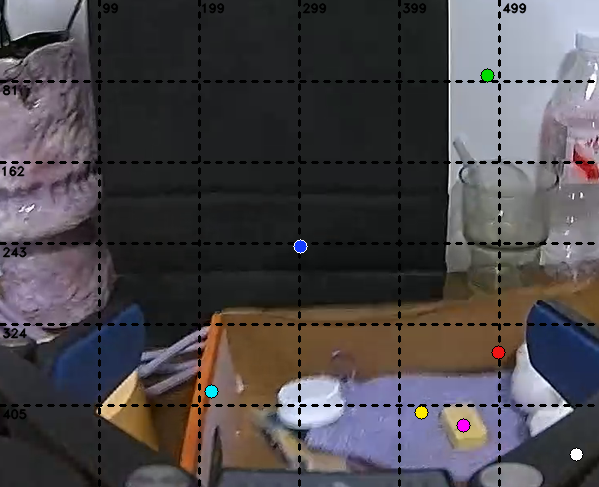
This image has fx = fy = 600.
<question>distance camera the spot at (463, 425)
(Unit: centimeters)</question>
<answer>35.9 centimeters</answer>
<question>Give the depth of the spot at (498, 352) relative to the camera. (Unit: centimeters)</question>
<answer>40.7 centimeters</answer>
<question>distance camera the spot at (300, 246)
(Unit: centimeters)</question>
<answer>44.4 centimeters</answer>
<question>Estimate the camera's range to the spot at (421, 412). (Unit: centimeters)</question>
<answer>37.7 centimeters</answer>
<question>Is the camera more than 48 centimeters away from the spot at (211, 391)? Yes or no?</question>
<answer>no</answer>
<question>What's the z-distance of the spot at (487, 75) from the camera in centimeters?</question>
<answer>48.7 centimeters</answer>
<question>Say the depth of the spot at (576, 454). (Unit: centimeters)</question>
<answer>6.7 centimeters</answer>
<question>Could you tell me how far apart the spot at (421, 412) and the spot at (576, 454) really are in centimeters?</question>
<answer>32.4 centimeters</answer>
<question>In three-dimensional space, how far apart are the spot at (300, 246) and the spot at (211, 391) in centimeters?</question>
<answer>14.4 centimeters</answer>
